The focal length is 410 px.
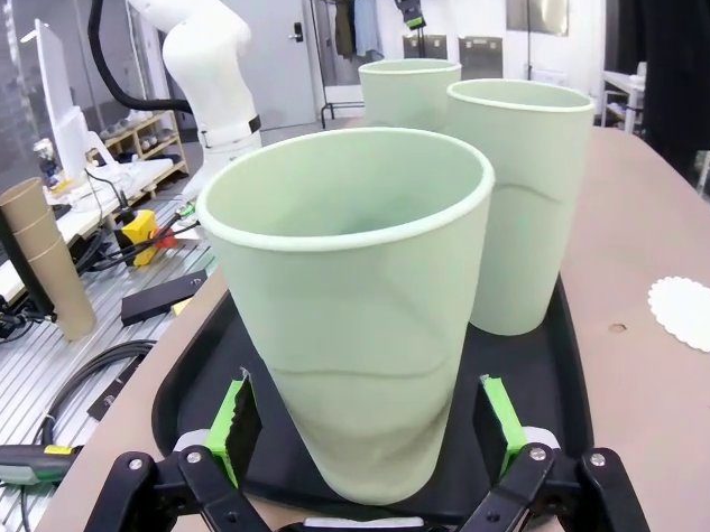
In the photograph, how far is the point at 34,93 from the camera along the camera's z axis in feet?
6.331

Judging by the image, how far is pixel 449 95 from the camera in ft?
0.674

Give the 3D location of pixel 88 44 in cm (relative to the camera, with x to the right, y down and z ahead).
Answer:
(-209.4, -176.1, 235.9)

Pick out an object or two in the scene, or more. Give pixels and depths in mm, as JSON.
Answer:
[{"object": "black tray", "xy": [573, 365], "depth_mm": 221}]

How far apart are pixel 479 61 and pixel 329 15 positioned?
4.891ft

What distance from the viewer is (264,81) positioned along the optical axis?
12.629 feet

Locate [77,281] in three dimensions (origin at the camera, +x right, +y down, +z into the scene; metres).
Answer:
(-0.422, 0.021, 0.519)

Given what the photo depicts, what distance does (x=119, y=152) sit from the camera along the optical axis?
2695 mm

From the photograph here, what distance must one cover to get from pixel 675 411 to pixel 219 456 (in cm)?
26.6

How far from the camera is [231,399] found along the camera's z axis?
0.400 feet

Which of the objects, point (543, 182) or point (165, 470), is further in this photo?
point (543, 182)

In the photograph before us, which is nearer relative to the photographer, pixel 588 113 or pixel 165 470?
pixel 165 470

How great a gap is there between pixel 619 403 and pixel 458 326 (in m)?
0.179

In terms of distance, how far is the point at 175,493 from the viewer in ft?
0.275

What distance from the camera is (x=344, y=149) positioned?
0.153m

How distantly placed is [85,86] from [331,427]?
137.67 inches

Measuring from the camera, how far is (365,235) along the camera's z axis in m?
0.084

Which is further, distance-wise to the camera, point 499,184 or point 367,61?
point 367,61
